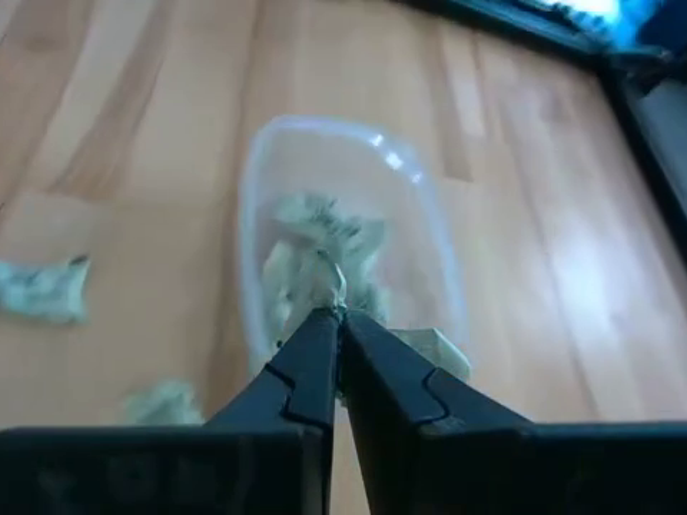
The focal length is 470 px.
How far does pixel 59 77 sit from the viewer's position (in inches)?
9.49

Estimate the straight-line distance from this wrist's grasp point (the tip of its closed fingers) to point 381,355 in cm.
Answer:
3.0

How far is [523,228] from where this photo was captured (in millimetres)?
328

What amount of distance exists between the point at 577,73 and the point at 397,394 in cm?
52.0

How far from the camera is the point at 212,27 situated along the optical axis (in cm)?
31.1

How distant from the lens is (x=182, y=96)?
26.9cm

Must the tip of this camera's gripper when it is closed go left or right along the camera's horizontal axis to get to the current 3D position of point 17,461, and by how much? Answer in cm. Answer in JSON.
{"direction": "left", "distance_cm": 2.5}

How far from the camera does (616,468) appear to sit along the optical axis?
37 millimetres

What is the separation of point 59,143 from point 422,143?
0.751ft

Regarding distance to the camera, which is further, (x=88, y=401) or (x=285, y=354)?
(x=88, y=401)

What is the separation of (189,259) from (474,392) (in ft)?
0.584

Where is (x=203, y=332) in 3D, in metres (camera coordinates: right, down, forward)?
(-0.063, 0.034, 0.204)

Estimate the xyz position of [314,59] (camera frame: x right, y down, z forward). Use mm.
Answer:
(-22, -144, 336)

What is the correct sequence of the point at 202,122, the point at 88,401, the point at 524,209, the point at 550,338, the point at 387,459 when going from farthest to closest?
the point at 524,209, the point at 550,338, the point at 202,122, the point at 88,401, the point at 387,459

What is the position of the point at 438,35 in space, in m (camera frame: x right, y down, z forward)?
(0.084, -0.199, 0.423)

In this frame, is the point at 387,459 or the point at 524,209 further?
the point at 524,209

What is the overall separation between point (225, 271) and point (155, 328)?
0.044 metres

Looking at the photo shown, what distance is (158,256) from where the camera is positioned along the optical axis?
21.3cm

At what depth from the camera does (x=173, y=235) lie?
0.222 meters

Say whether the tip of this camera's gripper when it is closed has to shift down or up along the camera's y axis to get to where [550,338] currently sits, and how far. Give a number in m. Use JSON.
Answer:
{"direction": "down", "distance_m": 0.030}

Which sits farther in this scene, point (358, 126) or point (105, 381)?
point (358, 126)

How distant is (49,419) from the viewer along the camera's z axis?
0.537 feet

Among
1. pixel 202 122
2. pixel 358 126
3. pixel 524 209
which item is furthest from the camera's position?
pixel 524 209

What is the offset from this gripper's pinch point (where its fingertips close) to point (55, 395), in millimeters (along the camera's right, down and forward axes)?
(-111, 35, 59)

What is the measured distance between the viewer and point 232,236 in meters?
0.234

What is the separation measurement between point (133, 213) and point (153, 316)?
5.5 cm

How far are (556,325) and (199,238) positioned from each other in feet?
0.710
